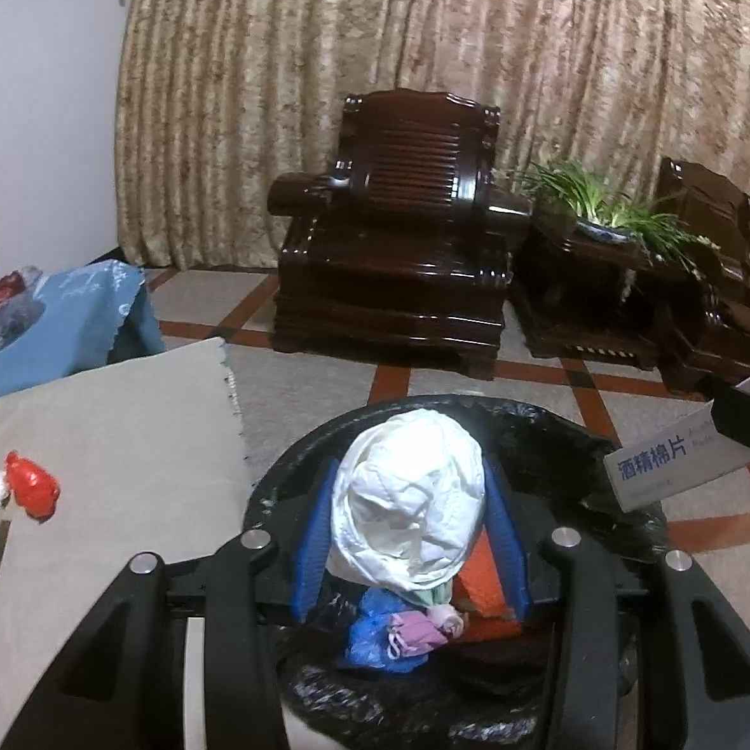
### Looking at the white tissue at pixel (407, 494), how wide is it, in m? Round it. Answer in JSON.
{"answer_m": 0.04}

